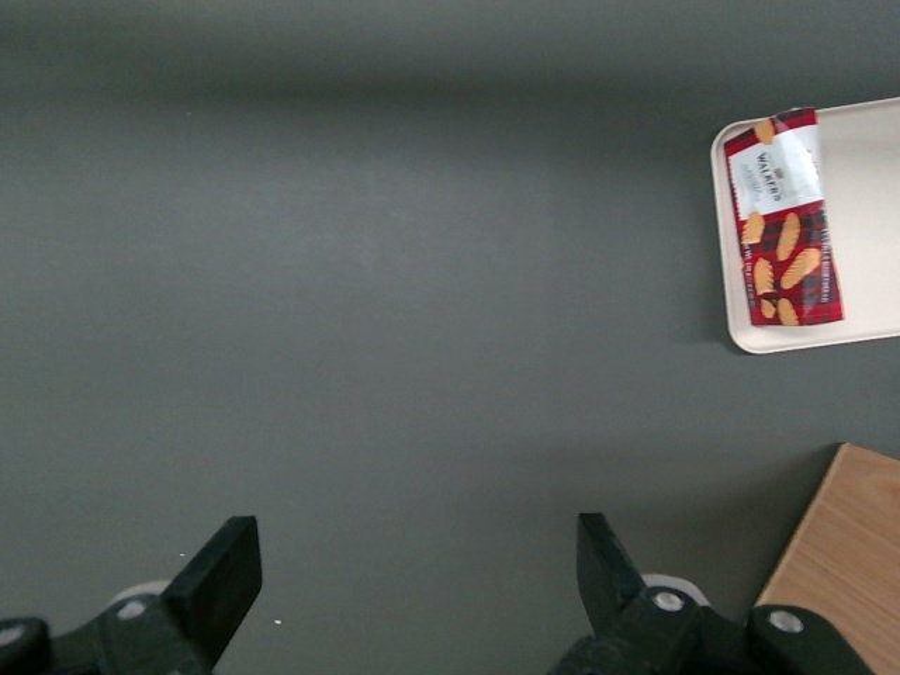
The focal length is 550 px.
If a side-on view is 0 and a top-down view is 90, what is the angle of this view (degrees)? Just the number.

85

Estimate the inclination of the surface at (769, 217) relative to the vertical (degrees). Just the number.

12

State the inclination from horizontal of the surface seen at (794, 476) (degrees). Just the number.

0

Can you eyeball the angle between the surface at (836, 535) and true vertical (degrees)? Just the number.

0

